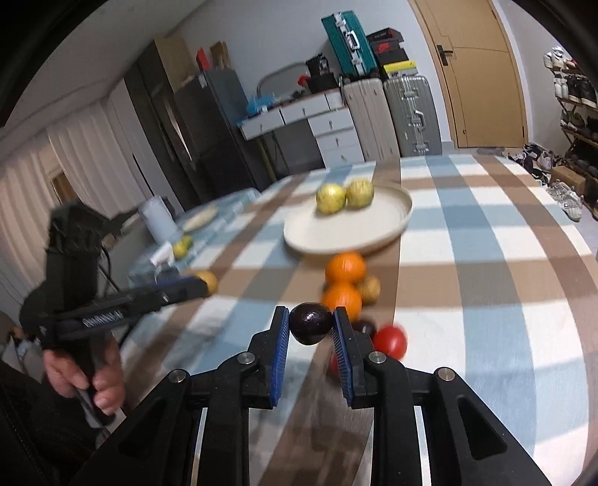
**Question:** How far away from the viewer does pixel <304, 363> sit?
**Answer:** 0.190 meters

**Question:** Pixel <468, 199> or pixel <478, 356>: which one is farther away from the camera?
**Answer:** pixel <468, 199>

**Question:** In this picture, how far from the camera is pixel <287, 445>?
**Answer:** 0.132 meters

**Question:** Tell me how far into the scene pixel <178, 167> sits, measured from the camera.
**Answer:** 2.332 meters

**Question:** i need the depth for pixel <203, 182>
**Answer:** 2.393 meters

**Question:** the depth at pixel <151, 129>?
**Answer:** 2.023 meters

